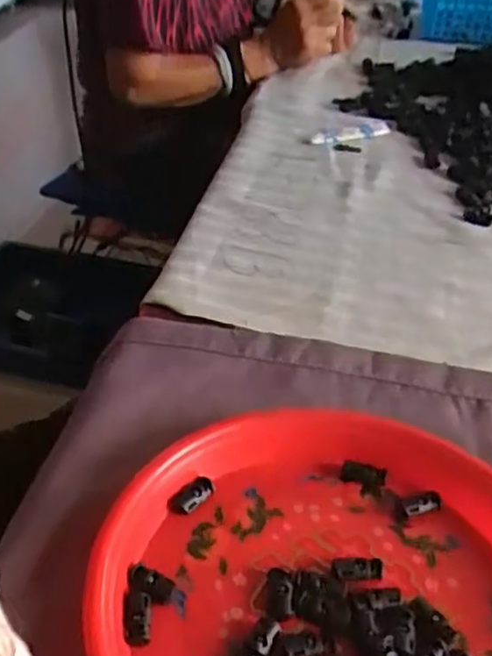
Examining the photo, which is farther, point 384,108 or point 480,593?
point 384,108

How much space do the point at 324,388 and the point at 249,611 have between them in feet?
0.637

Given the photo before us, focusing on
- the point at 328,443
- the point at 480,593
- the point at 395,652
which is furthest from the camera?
the point at 328,443

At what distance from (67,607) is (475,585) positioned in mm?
233

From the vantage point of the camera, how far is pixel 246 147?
2.626ft

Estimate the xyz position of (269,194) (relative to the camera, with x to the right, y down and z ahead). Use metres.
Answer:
(0.021, -0.134, 0.727)

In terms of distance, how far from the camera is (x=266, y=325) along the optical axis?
1.844 feet

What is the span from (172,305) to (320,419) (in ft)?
0.581

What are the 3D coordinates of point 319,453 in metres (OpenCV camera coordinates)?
(0.046, 0.082, 0.451)

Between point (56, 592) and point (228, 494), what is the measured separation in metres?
0.120

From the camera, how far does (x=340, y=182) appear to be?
0.760 m

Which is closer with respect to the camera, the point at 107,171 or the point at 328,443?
the point at 328,443

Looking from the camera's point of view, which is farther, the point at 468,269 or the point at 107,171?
the point at 107,171

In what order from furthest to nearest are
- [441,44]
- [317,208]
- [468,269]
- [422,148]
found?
[441,44] > [422,148] > [317,208] > [468,269]

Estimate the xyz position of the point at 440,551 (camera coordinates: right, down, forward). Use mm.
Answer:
(111, 131, 409)

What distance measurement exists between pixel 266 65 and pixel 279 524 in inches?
32.00

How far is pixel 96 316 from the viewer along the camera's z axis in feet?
2.927

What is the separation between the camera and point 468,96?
89.8 cm

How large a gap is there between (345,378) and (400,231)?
0.221m

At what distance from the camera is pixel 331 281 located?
0.617m

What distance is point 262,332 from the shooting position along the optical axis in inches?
21.54

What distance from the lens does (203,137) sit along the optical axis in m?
1.090

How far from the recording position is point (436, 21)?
1129 mm
